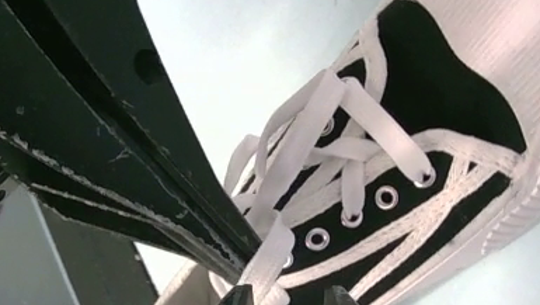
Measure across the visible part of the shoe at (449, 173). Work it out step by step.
True size ≈ 9.3 cm
Opposite edges: (337, 61), (514, 238)
Size in the image = √((514 − 337)² + (238 − 61)²) = 250 px
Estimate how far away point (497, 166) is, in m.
0.18
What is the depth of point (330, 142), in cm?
20.4
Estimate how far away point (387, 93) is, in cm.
19.7
